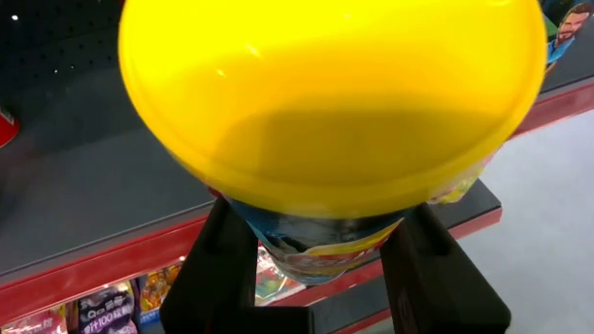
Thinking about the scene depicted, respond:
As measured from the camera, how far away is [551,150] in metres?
1.561

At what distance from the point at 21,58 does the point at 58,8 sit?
91 mm

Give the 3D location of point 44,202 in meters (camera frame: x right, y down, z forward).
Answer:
(-0.261, 0.036, 0.316)

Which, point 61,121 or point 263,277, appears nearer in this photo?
point 61,121

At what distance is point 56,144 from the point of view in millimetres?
368

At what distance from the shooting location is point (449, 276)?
7.4 cm

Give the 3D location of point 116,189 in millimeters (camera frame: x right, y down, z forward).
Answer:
(-187, 24, 321)

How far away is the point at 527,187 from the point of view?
1.432 m

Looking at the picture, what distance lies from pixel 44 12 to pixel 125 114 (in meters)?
0.162

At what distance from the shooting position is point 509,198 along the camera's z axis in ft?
4.566

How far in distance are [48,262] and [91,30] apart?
313 mm

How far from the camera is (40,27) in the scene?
39.8cm

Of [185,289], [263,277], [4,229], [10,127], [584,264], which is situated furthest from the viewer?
[584,264]

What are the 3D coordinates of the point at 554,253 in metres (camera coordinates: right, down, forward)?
(1.024, 0.345, 1.261)

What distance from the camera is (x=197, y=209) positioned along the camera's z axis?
30.2 centimetres

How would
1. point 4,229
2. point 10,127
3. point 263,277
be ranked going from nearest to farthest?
point 4,229, point 10,127, point 263,277

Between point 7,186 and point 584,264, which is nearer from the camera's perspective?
point 7,186

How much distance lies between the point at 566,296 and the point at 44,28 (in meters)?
1.660

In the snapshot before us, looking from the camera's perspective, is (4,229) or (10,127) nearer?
(4,229)

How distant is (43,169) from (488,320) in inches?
16.88

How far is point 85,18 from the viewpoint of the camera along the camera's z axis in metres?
0.411

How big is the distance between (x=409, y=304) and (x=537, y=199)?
5.517 feet

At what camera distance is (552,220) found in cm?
134.4
